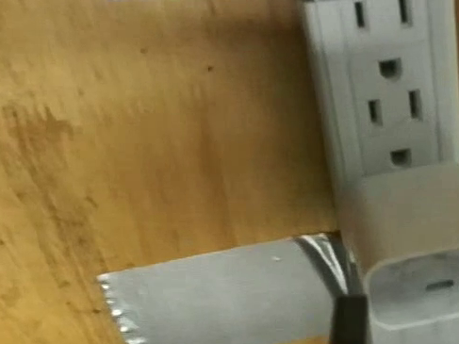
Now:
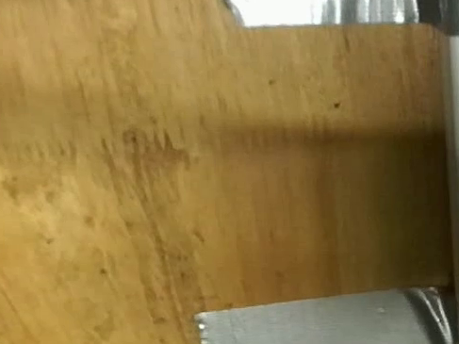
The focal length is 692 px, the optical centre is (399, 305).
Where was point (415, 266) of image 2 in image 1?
[302, 214]
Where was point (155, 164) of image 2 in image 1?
[38, 136]
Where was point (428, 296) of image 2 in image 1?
[318, 242]
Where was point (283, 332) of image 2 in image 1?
[185, 286]
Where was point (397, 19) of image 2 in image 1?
out of view
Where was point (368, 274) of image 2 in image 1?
[260, 226]
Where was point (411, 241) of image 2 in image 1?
[297, 193]
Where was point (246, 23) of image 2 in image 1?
out of view
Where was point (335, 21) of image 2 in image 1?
out of view
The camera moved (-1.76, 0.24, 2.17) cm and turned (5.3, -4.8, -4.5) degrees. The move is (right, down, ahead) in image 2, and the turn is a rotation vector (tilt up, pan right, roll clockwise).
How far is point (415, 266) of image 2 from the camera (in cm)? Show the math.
Same point in image 1: (302, 214)
Lens distortion: small
Corrected for the turn = (302, 214) rotated by (-5.3, 4.8, 4.5) degrees = (366, 274)
Parallax in x = 366 − 415 = -49 px
Pixels from centre = 366 − 399 = -33 px
Depth = (focal length × move right − pixels from centre × move ahead) / parallax = (692 × (-1.76) − (-33) × 2.17) / (-49) = (-1217.92 − (-71.61)) / (-49) = -1146.31 / (-49) = 23.4 cm
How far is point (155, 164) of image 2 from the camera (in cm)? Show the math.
Same point in image 1: (38, 136)
Lens distortion: small
Corrected for the turn = (38, 136) rotated by (-5.3, 4.8, 4.5) degrees = (126, 184)
Parallax in x = 126 − 155 = -29 px
Pixels from centre = 126 − 399 = -273 px
Depth = (focal length × move right − pixels from centre × move ahead) / parallax = (692 × (-1.76) − (-273) × 2.17) / (-29) = (-1217.92 − (-592.41)) / (-29) = -625.51 / (-29) = 21.6 cm
